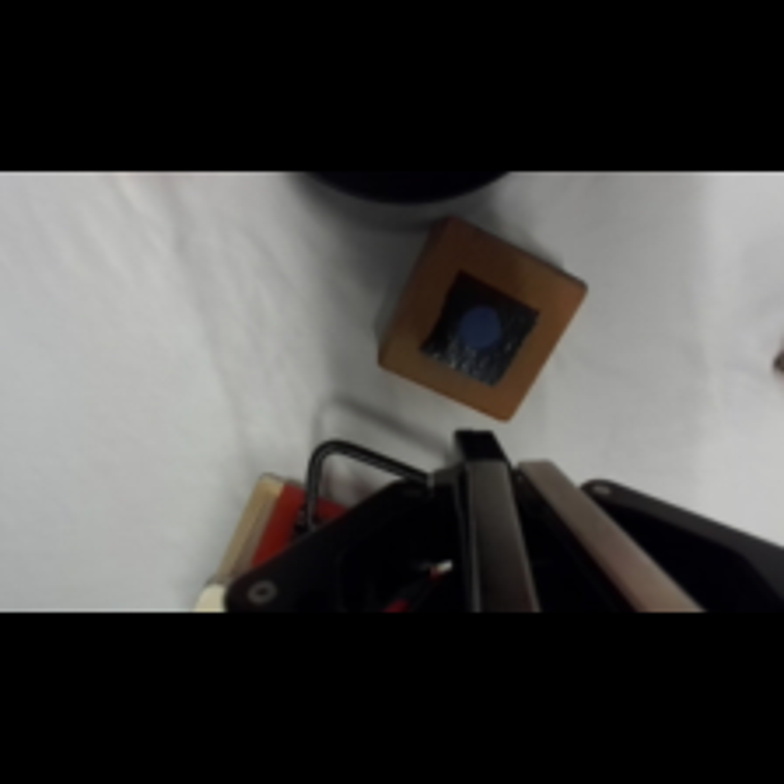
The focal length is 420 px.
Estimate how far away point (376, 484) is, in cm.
31.0
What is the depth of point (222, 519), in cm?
31.8
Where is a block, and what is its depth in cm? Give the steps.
Position in the image: (477, 320)
Endpoints: (444, 394), (516, 250)
Size in the image = sqrt((516 - 444)^2 + (394 - 250)^2) = 161 px
Actual size: about 8.7 cm
Distance from the camera = focal length * actual size / size in the image = 420 * 8.7 / 161 = 22.7 cm
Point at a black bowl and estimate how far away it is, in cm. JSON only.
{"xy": [376, 190], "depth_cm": 20.1}
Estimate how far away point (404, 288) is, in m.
0.257
